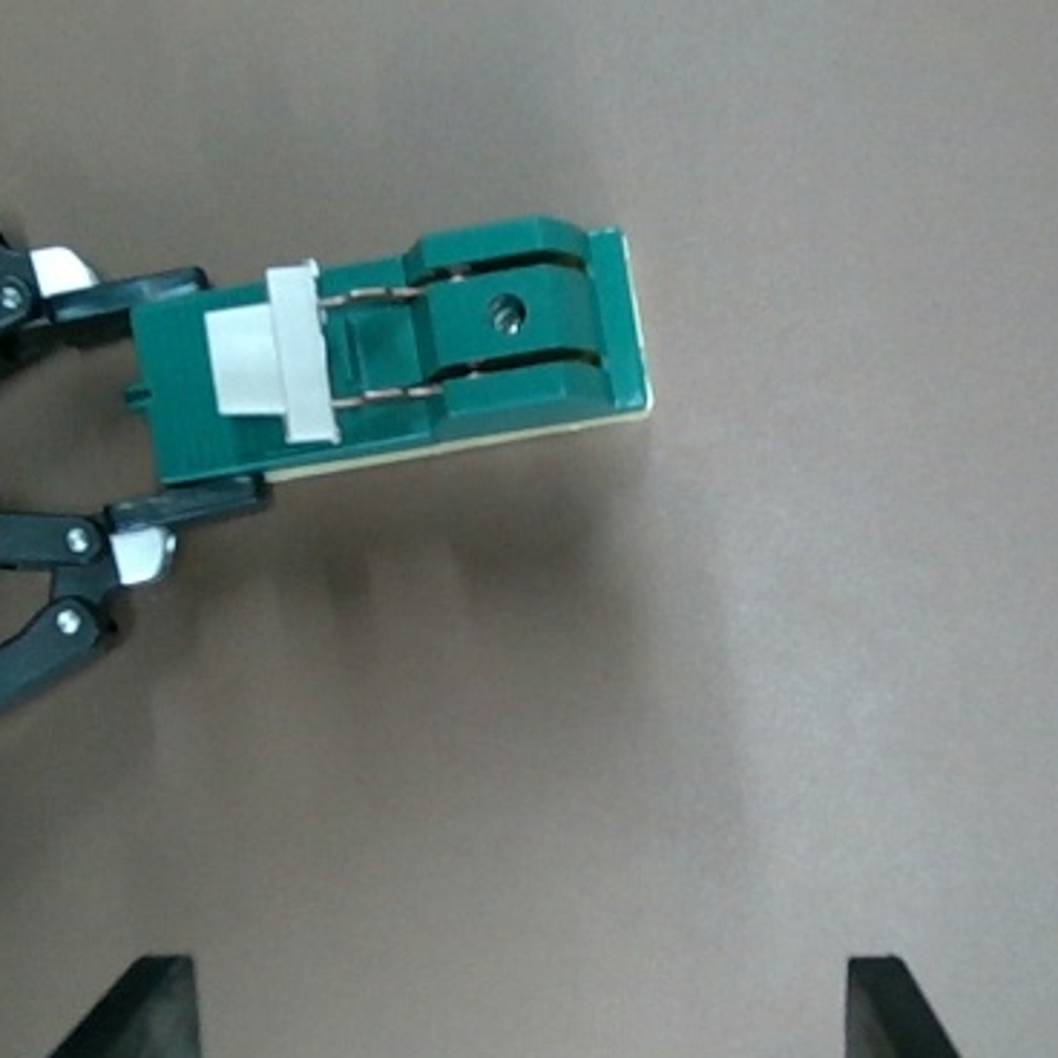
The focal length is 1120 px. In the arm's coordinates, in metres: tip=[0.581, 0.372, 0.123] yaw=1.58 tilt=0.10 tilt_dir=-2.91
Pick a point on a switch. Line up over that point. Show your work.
Switch: pixel (493, 349)
Going straight down, the gripper lands at: (562, 807)
Error right in the picture: about -0.013 m
Error up in the picture: about 0.112 m
Picture right, in the arm's axes = (cos(yaw), sin(yaw)) = (cos(1.58), sin(1.58)) = (-0.009, 1.000)
Picture up, in the arm's axes = (-sin(yaw), cos(yaw)) = (-1.000, -0.009)
Move = error right * picture right + error up * picture up = -0.013 * (-0.009, 1.000) + 0.112 * (-1.000, -0.009) = (-0.112, -0.014) m
Target = tip + move = (0.581, 0.372) + (-0.112, -0.014) = (0.469, 0.358) m
Length of the move = sqrt((-0.112)^2 + (-0.014)^2) = 0.113 m
Lined up before the move (within 0.02 m)? 0.113 >= 0.02, so no
